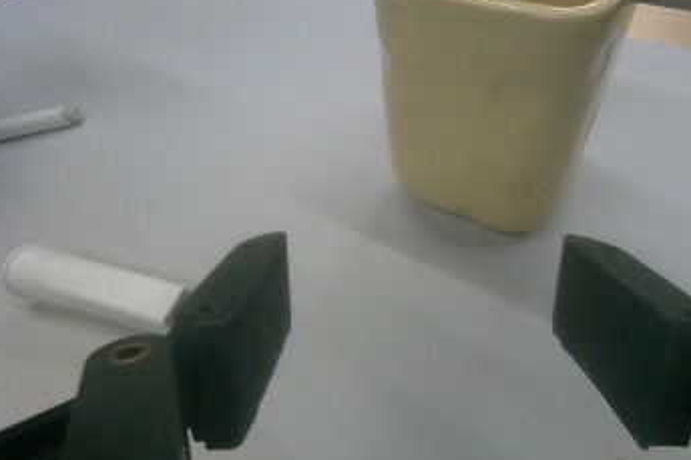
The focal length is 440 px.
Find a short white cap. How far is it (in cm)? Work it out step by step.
Position in the image: (89, 286)
Endpoints: (84, 311), (98, 263)
Apparent size = √((98 − 84)² + (311 − 263)²) = 50 px
Real size ≈ 2.2 cm
Distance = focal length × real size ÷ apparent size = 440 × 2.2 ÷ 50 = 19.4 cm
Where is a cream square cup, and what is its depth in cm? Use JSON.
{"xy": [495, 101], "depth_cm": 15.4}
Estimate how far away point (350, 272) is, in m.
0.21
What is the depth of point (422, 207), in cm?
23.1
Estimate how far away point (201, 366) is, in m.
0.07
